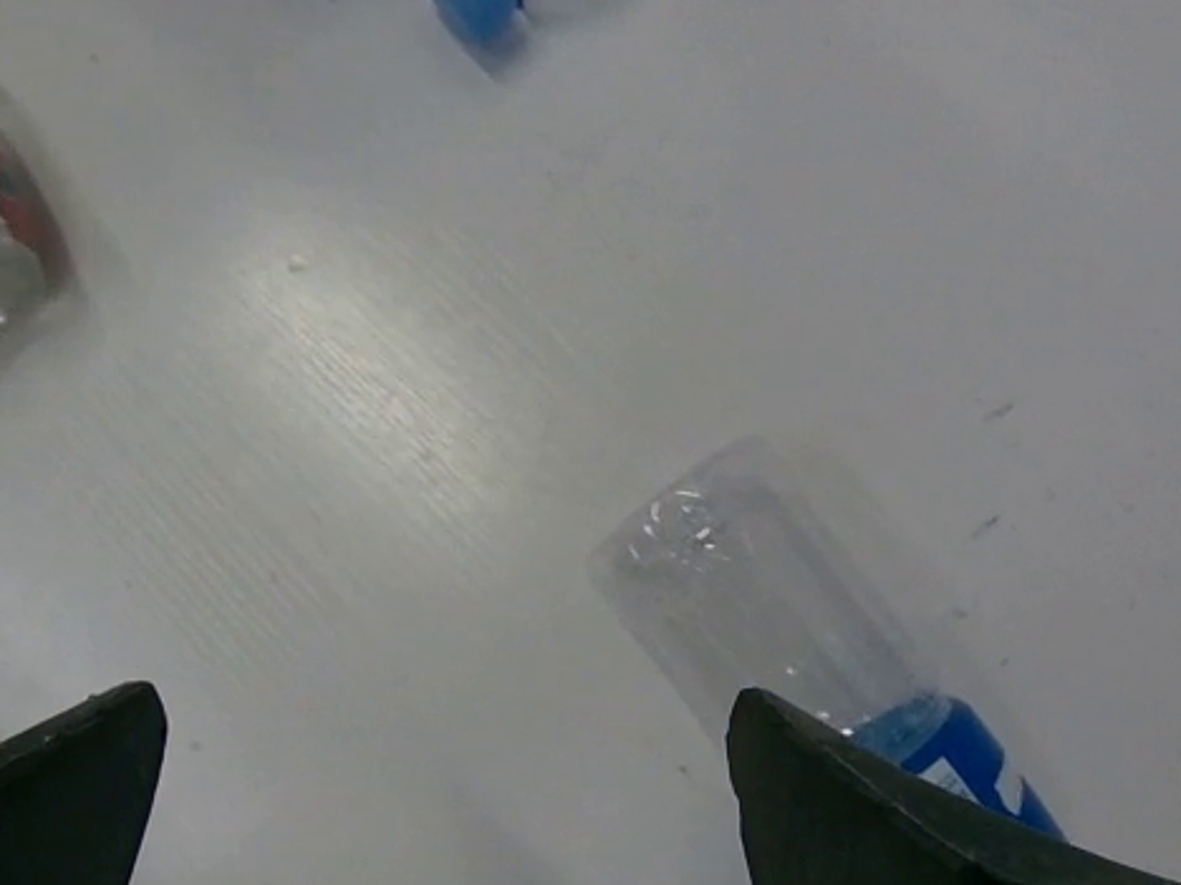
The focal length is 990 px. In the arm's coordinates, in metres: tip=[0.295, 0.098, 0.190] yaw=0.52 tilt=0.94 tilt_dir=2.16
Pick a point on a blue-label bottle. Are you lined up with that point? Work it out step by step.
Blue-label bottle: pixel (786, 616)
Going straight down, the gripper lands at: (514, 676)
Offset right in the image ≈ 0.086 m
Offset up in the image ≈ 0.020 m
Image right, in the arm's axes = (cos(yaw), sin(yaw)) = (cos(0.52), sin(0.52)) = (0.868, 0.497)
Image up, in the arm's axes = (-sin(yaw), cos(yaw)) = (-0.497, 0.868)
Move = offset right · image right + offset up · image up = 0.086 · (0.868, 0.497) + 0.020 · (-0.497, 0.868) = (0.065, 0.060) m
New position = tip + move = (0.295, 0.098) + (0.065, 0.060) = (0.360, 0.158) m
Distance to move = √(0.065² + 0.060²) = 0.088 m
Lined up (within 0.02 m)? 0.088 ≥ 0.02, so no
